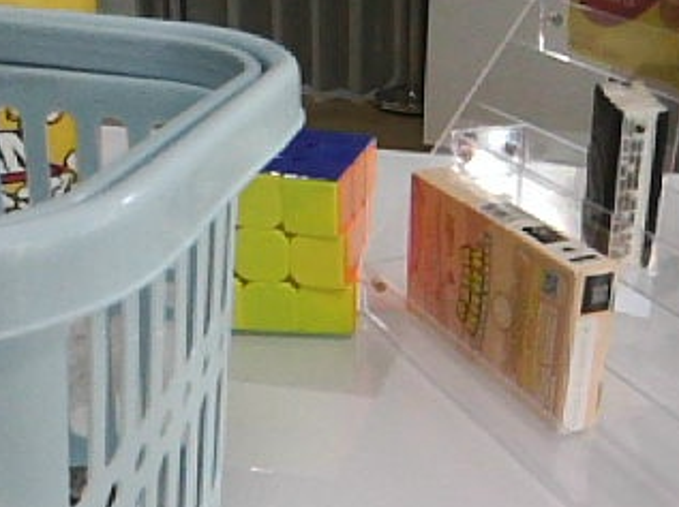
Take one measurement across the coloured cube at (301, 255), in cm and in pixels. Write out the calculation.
True size ≈ 12.0 cm
Opposite edges: (294, 333), (313, 128)
Apparent size = √((313 − 294)² + (333 − 128)²) = 206 px
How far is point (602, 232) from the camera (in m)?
0.49
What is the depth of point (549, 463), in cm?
48.1
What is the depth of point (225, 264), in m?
0.35
